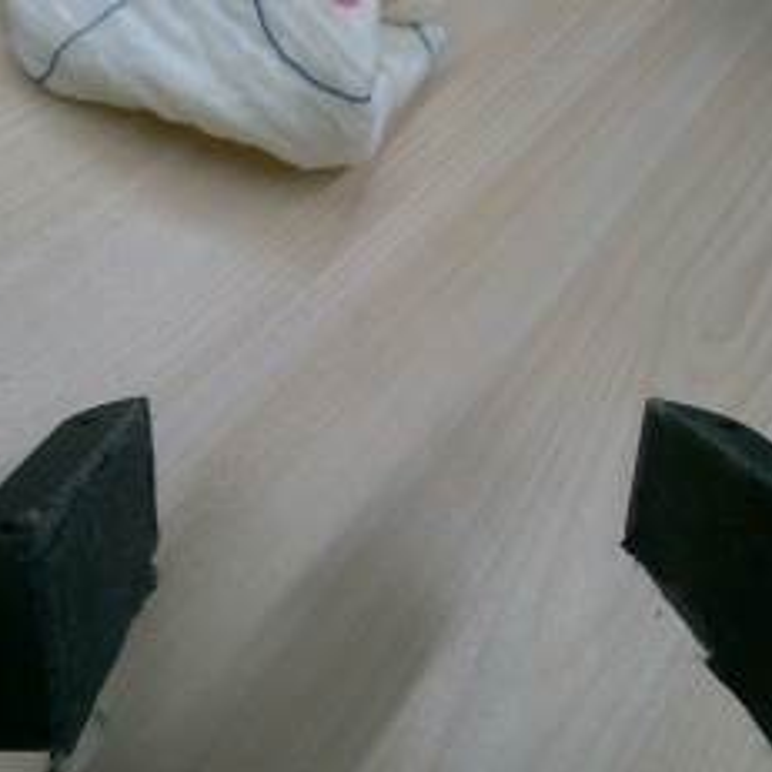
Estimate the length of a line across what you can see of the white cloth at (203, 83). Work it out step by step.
Real span ≈ 8.4 cm
Edge pixels: (38, 83), (419, 83)
Apparent span = 419 − 38 = 381 px
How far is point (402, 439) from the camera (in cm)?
13.8
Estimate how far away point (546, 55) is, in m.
0.205
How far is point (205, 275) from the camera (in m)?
0.140
